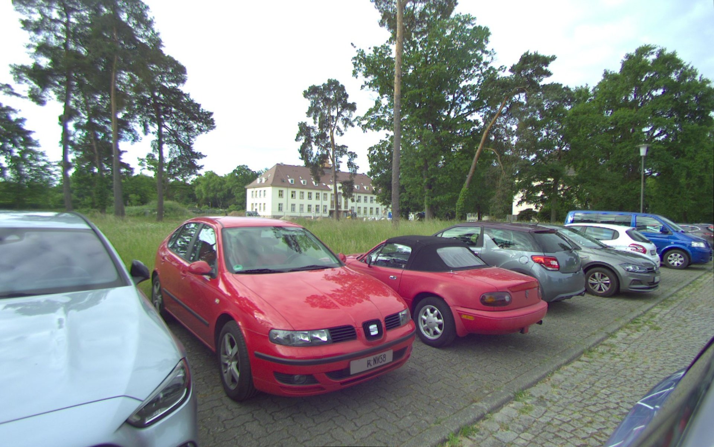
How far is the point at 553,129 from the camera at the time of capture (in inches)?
2160

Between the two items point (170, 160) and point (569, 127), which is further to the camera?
point (569, 127)

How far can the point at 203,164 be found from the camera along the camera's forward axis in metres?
43.8

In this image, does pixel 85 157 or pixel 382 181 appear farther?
pixel 382 181

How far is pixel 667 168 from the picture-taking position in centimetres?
5298

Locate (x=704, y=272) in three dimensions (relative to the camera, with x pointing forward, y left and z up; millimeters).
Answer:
(11834, -11282, -1629)

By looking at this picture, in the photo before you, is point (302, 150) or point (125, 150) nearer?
point (125, 150)

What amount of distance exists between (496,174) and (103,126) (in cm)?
4811

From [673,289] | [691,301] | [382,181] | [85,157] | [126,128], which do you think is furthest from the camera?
[382,181]

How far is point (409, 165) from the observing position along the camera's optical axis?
4727 cm

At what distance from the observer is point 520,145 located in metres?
40.4

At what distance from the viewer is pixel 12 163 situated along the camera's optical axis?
7997cm

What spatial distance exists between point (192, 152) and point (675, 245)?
44.6 m

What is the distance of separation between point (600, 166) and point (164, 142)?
209 feet

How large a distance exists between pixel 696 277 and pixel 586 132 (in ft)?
183

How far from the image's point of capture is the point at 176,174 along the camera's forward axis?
4456cm

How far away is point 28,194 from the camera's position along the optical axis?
7797 cm

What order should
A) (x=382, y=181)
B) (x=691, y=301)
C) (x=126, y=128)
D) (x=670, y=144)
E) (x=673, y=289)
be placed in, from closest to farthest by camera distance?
(x=691, y=301) < (x=673, y=289) < (x=126, y=128) < (x=670, y=144) < (x=382, y=181)

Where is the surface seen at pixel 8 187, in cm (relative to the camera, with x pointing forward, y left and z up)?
(7491, 6976, 622)

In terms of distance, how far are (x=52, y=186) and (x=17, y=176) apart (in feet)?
19.1

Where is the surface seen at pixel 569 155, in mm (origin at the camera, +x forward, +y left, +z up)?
(55454, -32665, 9182)

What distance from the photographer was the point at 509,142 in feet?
143

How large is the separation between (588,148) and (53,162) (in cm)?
6423
